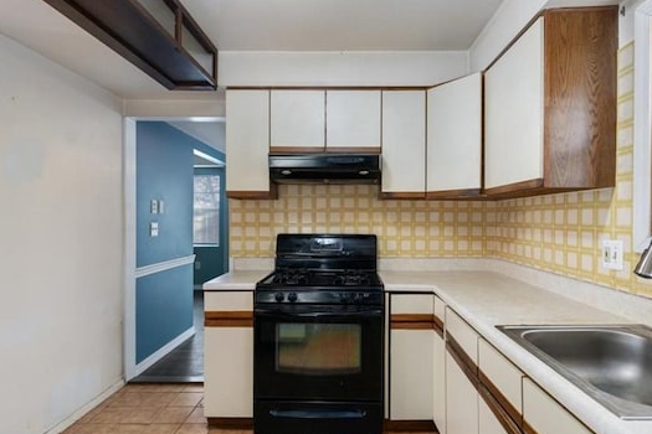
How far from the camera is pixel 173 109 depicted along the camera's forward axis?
3018 millimetres

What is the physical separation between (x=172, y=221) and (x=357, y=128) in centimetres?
235

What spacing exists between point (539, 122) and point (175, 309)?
371 centimetres

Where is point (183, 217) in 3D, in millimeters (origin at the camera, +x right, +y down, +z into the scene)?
(-1525, 8, 4242)

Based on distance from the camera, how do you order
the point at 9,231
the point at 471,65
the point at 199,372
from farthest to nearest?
the point at 199,372, the point at 471,65, the point at 9,231

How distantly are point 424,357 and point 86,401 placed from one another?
2.26 metres

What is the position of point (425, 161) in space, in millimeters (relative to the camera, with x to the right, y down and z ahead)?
(659, -364, 2510)

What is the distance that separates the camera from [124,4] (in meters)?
1.65

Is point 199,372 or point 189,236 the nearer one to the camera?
point 199,372

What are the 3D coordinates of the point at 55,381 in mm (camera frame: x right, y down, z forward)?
(-1625, 993, 2415)

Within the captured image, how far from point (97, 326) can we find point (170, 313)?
3.66 ft

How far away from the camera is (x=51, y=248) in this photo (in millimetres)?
2418

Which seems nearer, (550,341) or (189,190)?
(550,341)

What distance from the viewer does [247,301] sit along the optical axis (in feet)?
7.70

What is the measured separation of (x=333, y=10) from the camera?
84.3 inches

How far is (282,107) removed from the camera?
2560 mm

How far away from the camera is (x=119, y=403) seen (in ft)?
9.17

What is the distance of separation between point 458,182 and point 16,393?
2713 millimetres

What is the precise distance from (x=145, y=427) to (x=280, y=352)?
1.03 meters

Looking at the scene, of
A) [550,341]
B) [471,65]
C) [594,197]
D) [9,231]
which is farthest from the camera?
[471,65]

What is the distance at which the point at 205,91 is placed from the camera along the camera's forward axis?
9.19 feet

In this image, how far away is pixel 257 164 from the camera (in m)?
2.58

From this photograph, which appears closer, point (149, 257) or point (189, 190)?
point (149, 257)
